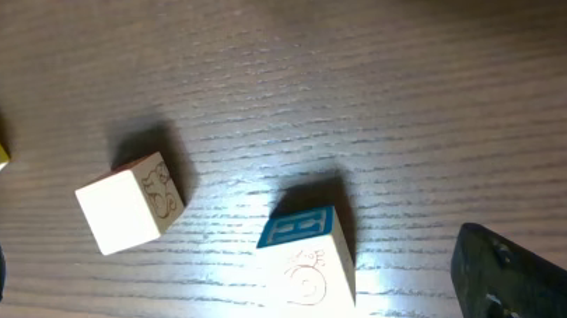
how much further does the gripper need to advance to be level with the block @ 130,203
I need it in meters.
~0.078 meters
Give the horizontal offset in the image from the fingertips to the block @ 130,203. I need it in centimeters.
left by 3.6 centimeters
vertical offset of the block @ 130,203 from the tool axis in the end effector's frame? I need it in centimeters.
down by 4.4 centimeters
